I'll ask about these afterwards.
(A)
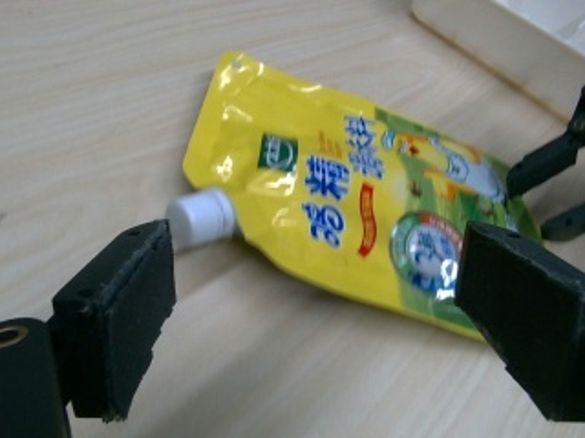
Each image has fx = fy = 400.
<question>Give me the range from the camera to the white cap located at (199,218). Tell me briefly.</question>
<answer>Looks like 16.2 cm.</answer>
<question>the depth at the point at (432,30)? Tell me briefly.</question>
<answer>Maybe 38.2 cm.</answer>
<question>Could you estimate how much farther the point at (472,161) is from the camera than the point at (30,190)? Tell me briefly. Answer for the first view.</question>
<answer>7.1 cm behind.</answer>
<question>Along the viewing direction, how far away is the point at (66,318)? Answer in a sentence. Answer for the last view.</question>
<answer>I'd estimate 6.3 cm.</answer>
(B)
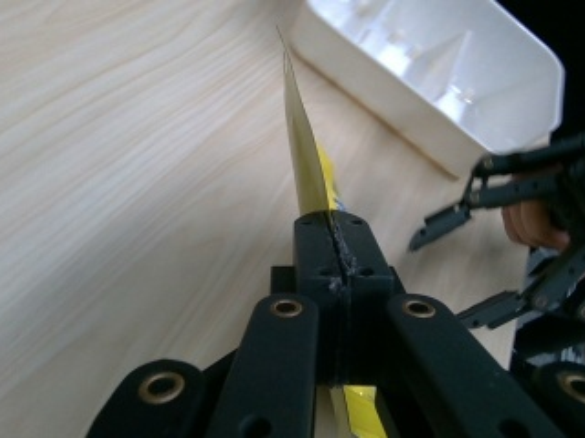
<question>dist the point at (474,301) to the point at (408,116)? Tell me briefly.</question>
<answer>About 16.7 cm apart.</answer>
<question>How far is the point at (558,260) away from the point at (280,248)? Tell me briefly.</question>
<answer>16.4 cm or so.</answer>
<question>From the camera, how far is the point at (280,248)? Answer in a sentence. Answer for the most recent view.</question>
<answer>The camera is 26.9 cm from the point at (280,248).</answer>
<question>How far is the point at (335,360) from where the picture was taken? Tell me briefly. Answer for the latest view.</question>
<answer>Somewhere near 8.5 cm.</answer>
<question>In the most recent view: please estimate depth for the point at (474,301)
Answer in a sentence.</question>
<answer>I'd estimate 32.5 cm.</answer>
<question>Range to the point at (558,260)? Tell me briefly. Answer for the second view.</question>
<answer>Maybe 21.9 cm.</answer>
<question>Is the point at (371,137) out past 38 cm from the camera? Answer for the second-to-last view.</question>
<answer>no</answer>
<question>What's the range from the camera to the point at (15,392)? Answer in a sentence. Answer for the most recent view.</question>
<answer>It's roughly 17.8 cm from the lens.</answer>
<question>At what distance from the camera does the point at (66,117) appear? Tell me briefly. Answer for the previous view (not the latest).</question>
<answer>20.2 cm, roughly.</answer>
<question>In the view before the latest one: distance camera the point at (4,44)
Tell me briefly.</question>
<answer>21.9 cm, roughly.</answer>
